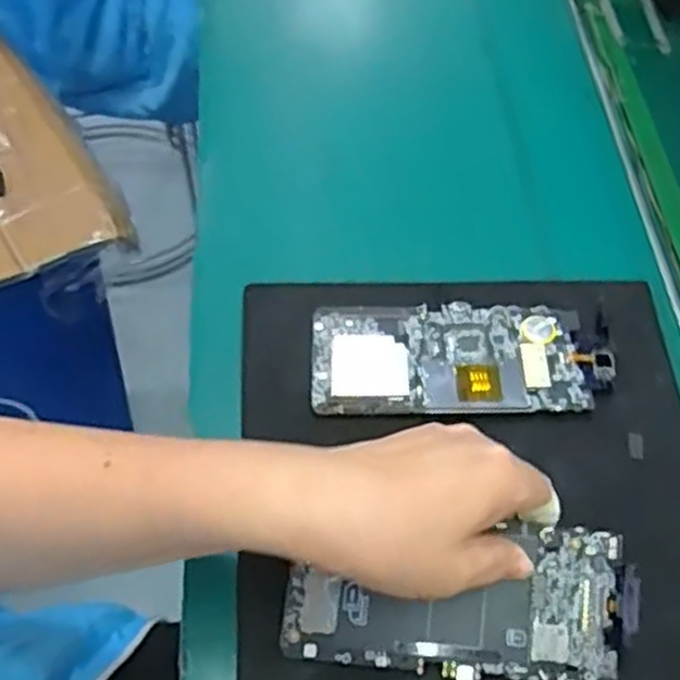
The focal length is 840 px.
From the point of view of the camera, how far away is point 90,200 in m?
0.739

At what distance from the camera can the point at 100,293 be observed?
0.853 meters

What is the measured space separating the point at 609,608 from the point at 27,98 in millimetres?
698

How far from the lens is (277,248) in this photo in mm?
668

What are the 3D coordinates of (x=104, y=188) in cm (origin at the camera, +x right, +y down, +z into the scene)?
(-19.8, -12.8, 76.1)

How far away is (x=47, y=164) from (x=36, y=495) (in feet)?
1.598

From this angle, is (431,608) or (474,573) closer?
(474,573)

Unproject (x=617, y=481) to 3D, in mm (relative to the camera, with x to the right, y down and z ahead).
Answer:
(153, 78, 440)

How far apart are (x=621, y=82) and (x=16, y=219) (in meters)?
0.500

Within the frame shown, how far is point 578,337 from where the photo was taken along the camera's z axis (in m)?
0.483

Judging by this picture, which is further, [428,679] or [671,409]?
[671,409]

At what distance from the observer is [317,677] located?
381mm

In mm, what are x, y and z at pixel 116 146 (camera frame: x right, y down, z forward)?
(-395, -347, 1601)

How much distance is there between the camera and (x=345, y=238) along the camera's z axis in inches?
28.22

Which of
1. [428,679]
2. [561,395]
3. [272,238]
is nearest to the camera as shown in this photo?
[428,679]

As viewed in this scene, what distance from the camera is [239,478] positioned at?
0.339 meters

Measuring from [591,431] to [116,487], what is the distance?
0.253 m

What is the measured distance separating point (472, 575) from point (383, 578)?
0.134 ft

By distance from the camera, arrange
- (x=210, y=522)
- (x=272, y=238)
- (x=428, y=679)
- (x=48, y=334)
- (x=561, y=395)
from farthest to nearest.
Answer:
(x=48, y=334)
(x=272, y=238)
(x=561, y=395)
(x=428, y=679)
(x=210, y=522)

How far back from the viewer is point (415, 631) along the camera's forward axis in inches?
15.23

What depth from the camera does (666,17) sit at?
654 mm

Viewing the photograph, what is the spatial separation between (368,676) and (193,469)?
130 millimetres

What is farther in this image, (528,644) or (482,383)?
(482,383)
